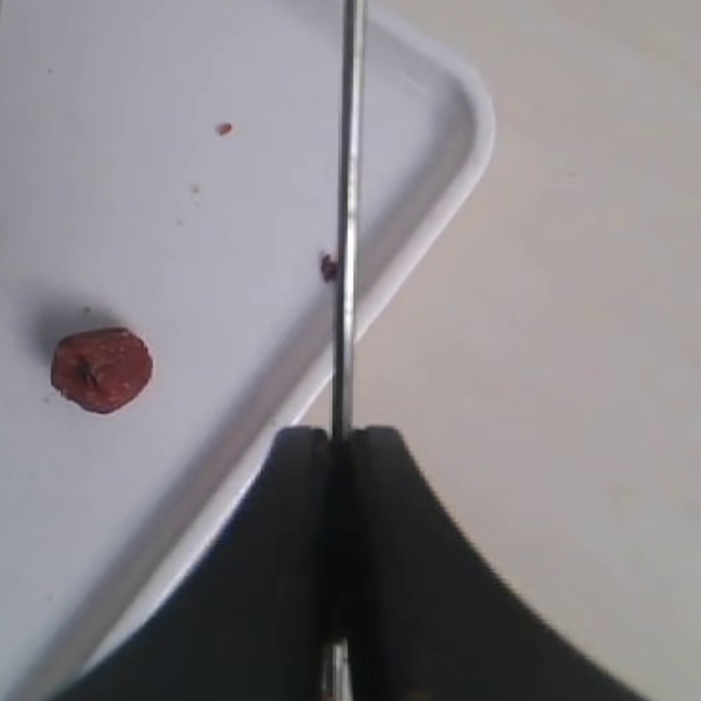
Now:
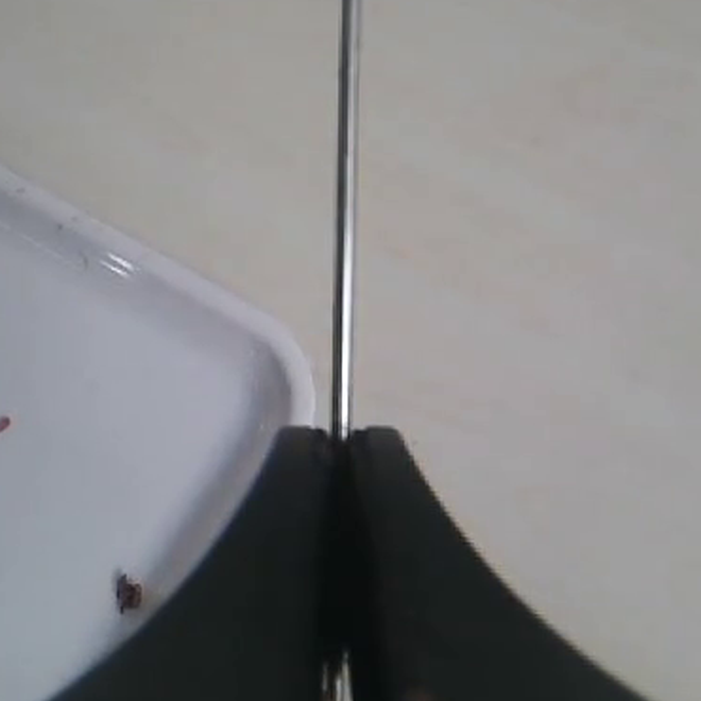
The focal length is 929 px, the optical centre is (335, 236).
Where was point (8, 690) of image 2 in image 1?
[234, 330]
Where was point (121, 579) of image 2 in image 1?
[325, 258]
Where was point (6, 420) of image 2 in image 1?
[228, 126]
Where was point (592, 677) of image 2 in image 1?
on the gripper
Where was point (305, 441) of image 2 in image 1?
on the gripper
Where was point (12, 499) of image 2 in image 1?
[234, 189]
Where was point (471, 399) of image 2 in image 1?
[630, 145]
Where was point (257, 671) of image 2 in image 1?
on the gripper
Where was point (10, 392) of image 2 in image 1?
[230, 103]
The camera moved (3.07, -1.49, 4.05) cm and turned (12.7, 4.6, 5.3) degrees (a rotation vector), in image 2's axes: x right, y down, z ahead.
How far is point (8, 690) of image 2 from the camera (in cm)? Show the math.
Same point in image 1: (234, 330)
Lens distortion: small
Corrected for the turn = (234, 330) rotated by (-12.7, -4.6, -5.3) degrees = (170, 562)
Parallax in x = 170 - 8 = 162 px
Pixels from centre = 170 - 335 = -165 px
Depth = (focal length * move right - pixels from centre * move ahead) / parallax = (929 * 3.07 - (-165) * 4.05) / 162 = (2852.03 - (-668.25)) / 162 = 3520.28 / 162 = 21.7 cm
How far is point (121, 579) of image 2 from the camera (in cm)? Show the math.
Same point in image 1: (325, 258)
Lens distortion: small
Corrected for the turn = (325, 258) rotated by (-12.7, -4.6, -5.3) degrees = (260, 473)
Parallax in x = 260 - 121 = 139 px
Pixels from centre = 260 - 335 = -75 px
Depth = (focal length * move right - pixels from centre * move ahead) / parallax = (929 * 3.07 - (-75) * 4.05) / 139 = (2852.03 - (-303.75)) / 139 = 3155.78 / 139 = 22.7 cm
